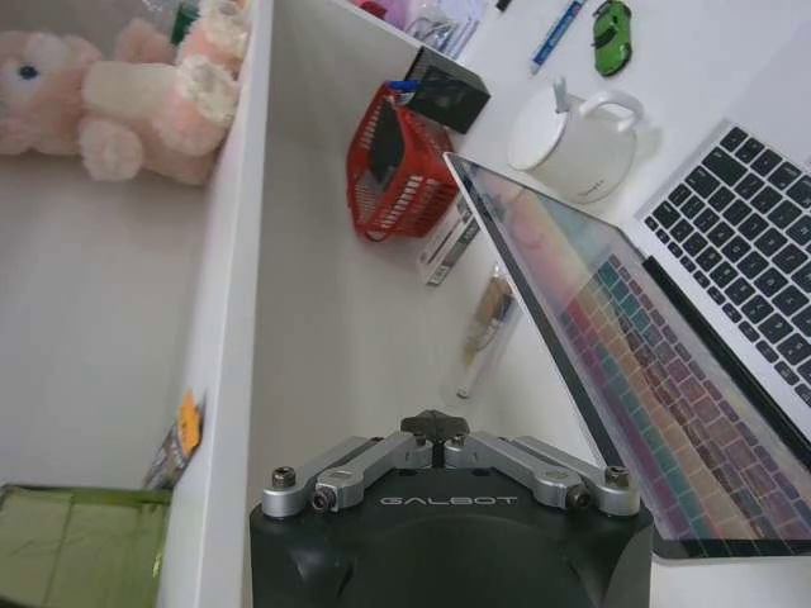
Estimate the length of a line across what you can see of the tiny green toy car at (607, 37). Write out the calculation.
Actual size ≈ 3.7 cm
Edge pixels: (594, 38), (630, 37)
Size in pixels = √((630 - 594)² + (38 - 37)²) = 36 px
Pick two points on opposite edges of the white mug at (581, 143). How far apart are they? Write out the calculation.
Actual size ≈ 11.9 cm
Edge pixels: (513, 128), (633, 155)
Size in pixels = √((633 - 513)² + (155 - 128)²) = 123 px
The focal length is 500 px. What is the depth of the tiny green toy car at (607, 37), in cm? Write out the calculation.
Distance from the camera = focal length · actual size / size in pixels = 500 · 3.7 / 36 = 51.4 cm
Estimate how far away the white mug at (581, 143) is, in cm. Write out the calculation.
Distance from the camera = focal length · actual size / size in pixels = 500 · 11.9 / 123 = 48.4 cm
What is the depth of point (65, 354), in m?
0.468
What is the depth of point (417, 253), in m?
0.834
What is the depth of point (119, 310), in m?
0.524
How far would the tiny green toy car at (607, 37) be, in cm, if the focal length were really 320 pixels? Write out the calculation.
Distance from the camera = focal length · actual size / size in pixels = 320 · 3.7 / 36 = 32.9 cm
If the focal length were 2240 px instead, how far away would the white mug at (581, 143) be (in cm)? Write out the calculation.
Distance from the camera = focal length · actual size / size in pixels = 2240 · 11.9 / 123 = 216.7 cm
